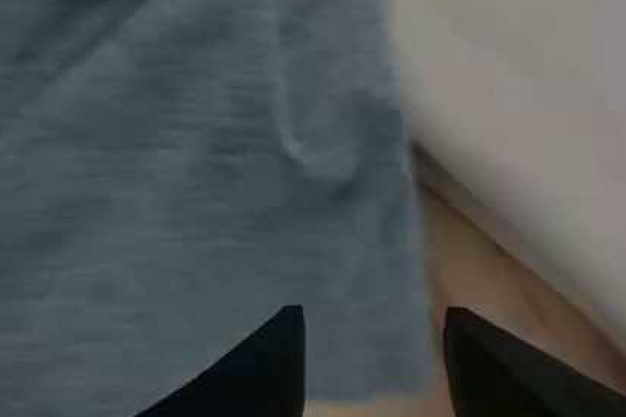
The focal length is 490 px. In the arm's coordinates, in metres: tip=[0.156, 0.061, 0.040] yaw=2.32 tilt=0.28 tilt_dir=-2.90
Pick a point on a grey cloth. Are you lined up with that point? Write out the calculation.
Grey cloth: at (127, 168)
Where the gripper would land: (342, 280)
Gap right in the picture ≈ -0.065 m
Gap up in the picture ≈ 0.036 m
Picture right, in the arm's axes = (cos(yaw), sin(yaw)) = (cos(2.32), sin(2.32)) = (-0.681, 0.732)
Picture up, in the arm's axes = (-sin(yaw), cos(yaw)) = (-0.732, -0.681)
Move = gap right × picture right + gap up × picture up = -0.065 × (-0.681, 0.732) + 0.036 × (-0.732, -0.681) = (0.018, -0.072) m
New position = tip + move = (0.156, 0.061) + (0.018, -0.072) = (0.174, -0.011) m
Distance to move = √(0.018² + (-0.072)²) = 0.074 m
Lined up (within 0.02 m)? 0.074 ≥ 0.02, so no
